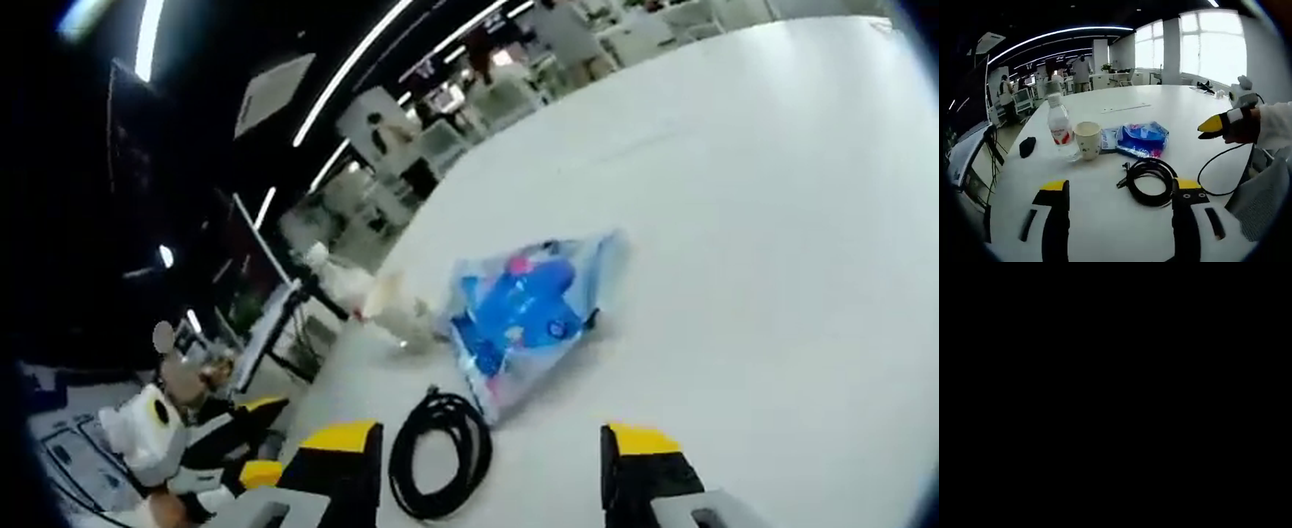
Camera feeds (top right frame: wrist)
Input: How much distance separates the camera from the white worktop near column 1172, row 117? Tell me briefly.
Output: The depth of the white worktop near column 1172, row 117 is 0.49 m.
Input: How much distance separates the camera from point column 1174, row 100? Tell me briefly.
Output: The depth of point column 1174, row 100 is 0.72 m.
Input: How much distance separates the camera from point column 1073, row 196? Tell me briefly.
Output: The depth of point column 1073, row 196 is 0.20 m.
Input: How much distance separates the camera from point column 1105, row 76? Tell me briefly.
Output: The depth of point column 1105, row 76 is 3.06 m.
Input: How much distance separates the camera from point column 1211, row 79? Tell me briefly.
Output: The depth of point column 1211, row 79 is 1.68 m.
